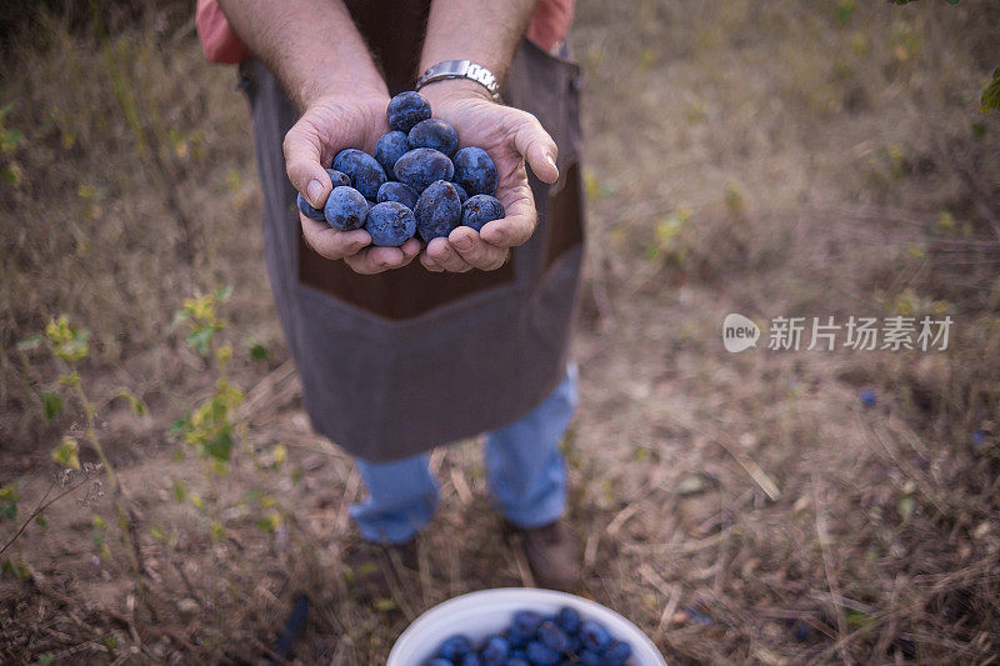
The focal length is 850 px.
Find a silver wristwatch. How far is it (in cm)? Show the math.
Location: (461, 74)
Edges: (421, 74), (499, 84)
Span in pixels = √((499 − 421)² + (84 − 74)²) = 79 px
Actual span ≈ 6.7 cm
Depth = focal length × actual span / span in pixels = 850 × 6.7 / 79 = 72.1 cm
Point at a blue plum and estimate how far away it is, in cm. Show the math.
Location: (423, 168)
Edges: (395, 171), (454, 165)
Span in pixels = √((454 − 395)² + (171 − 165)²) = 59 px
Actual span ≈ 4.7 cm
Depth = focal length × actual span / span in pixels = 850 × 4.7 / 59 = 67.7 cm
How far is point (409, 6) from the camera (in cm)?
76.9
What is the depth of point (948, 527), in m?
1.035
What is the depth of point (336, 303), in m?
0.789
